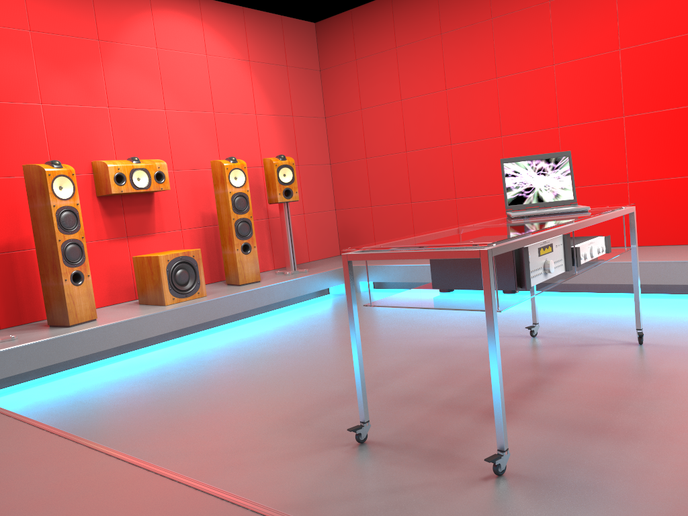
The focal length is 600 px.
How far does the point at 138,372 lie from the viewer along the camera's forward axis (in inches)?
135

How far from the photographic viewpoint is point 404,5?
18.4 ft

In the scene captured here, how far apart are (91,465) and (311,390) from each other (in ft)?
4.36

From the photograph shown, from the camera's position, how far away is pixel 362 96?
608 cm

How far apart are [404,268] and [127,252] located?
2246mm

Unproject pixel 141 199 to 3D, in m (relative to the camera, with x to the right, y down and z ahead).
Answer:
(-1.62, -0.47, 4.75)

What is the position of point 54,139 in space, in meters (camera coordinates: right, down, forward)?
(-2.06, -0.84, 4.24)

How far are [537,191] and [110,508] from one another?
236cm

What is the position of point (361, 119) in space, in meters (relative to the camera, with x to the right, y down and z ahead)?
(0.18, -1.43, 6.13)

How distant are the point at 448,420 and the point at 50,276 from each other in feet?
9.07

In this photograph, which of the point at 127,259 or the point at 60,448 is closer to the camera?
the point at 60,448

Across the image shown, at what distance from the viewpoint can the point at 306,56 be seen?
6.24 metres

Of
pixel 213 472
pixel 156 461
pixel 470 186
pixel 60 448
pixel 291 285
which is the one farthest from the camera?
pixel 470 186

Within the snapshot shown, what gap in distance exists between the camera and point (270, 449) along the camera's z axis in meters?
2.14

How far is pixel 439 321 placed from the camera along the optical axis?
154 inches

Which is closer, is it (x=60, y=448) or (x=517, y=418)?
(x=60, y=448)

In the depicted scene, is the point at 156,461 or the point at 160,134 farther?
the point at 160,134

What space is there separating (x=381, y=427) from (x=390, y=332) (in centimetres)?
152

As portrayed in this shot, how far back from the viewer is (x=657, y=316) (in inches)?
135

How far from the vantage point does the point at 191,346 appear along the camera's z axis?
3974 mm

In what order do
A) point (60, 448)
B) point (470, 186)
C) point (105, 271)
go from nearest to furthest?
point (60, 448) → point (105, 271) → point (470, 186)

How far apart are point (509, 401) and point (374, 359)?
957 mm

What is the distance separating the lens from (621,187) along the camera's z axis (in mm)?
4625
